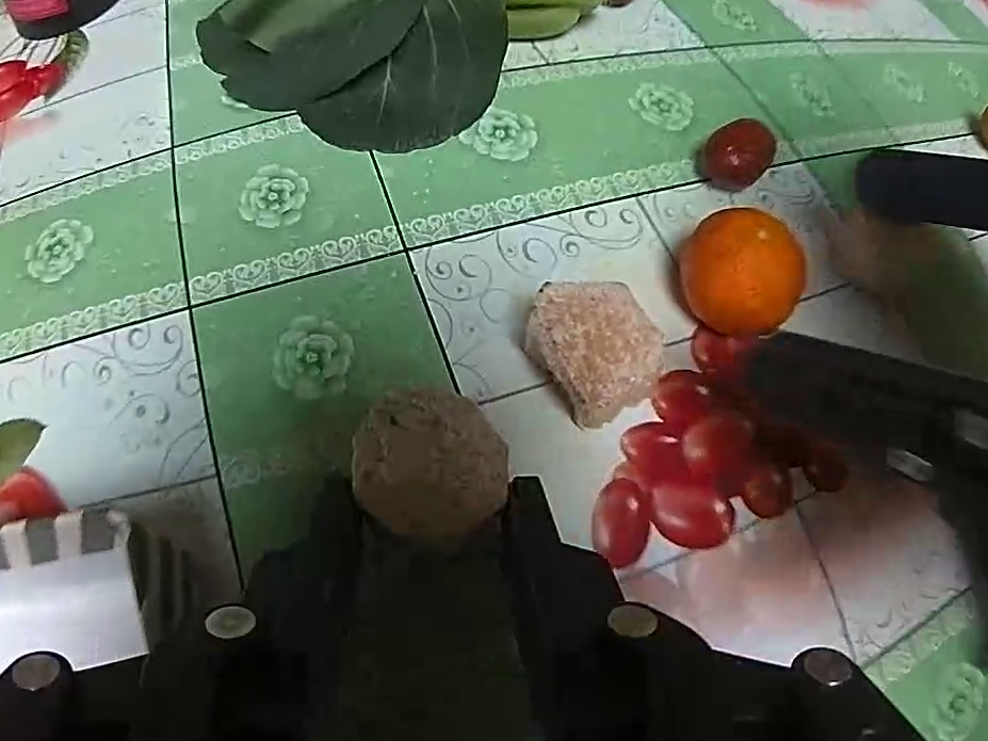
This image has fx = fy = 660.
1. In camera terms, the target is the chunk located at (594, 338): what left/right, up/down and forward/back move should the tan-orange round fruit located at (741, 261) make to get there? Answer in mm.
37 mm to the left; 18 mm down; 2 mm back
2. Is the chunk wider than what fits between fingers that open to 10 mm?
yes
